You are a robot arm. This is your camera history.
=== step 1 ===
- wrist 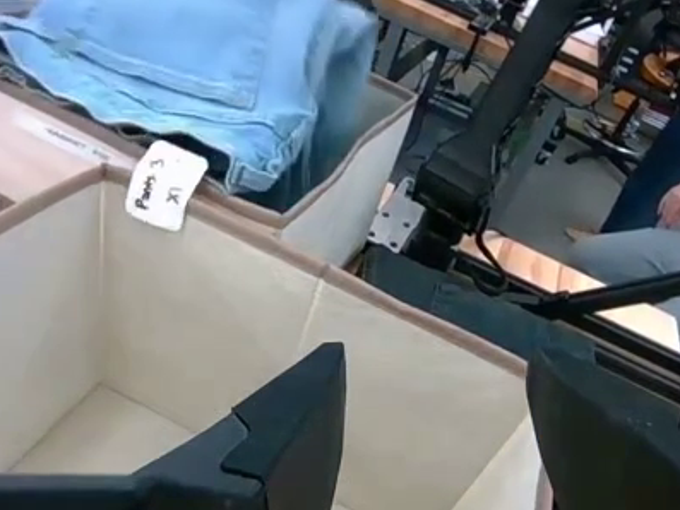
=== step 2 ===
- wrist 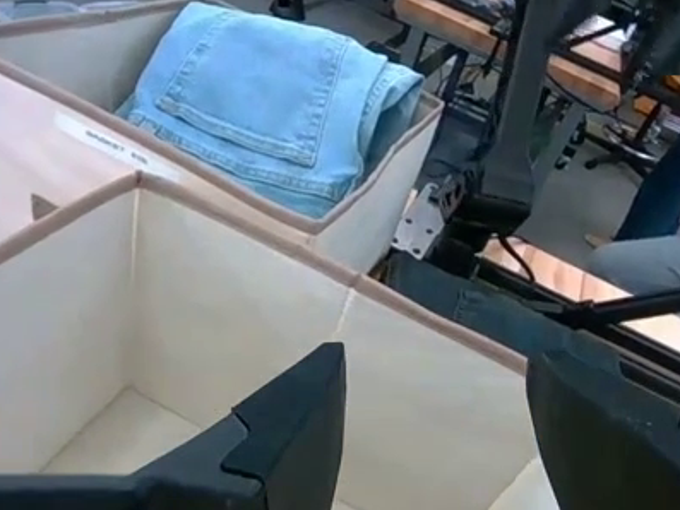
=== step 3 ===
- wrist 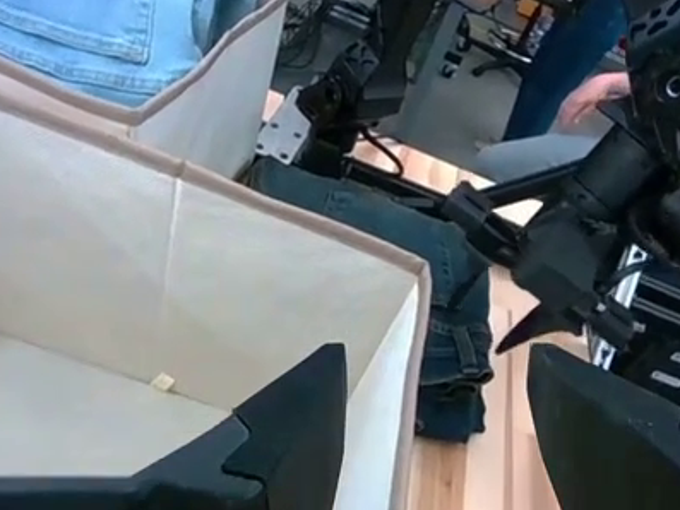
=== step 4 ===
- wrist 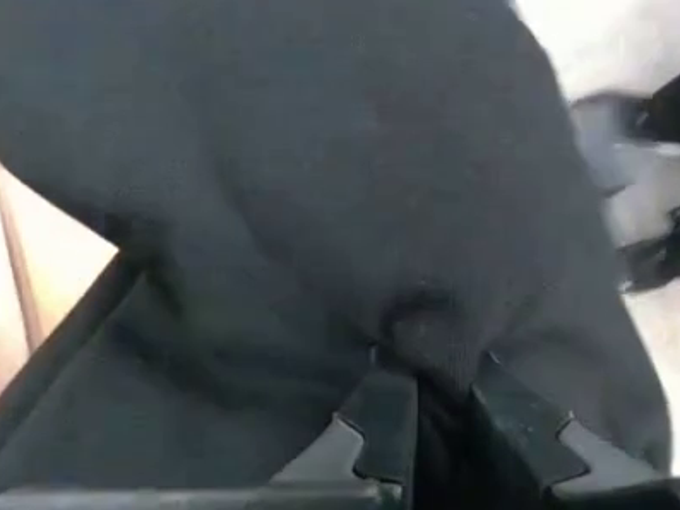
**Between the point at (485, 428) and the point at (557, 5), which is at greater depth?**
the point at (557, 5)

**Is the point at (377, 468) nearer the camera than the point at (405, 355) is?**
yes

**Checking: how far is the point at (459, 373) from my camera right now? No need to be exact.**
0.1 meters

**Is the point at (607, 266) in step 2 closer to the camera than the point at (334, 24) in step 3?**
yes

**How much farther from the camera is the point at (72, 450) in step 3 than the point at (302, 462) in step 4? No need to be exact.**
0.3 meters

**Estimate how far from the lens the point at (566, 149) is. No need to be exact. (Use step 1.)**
3.2 meters

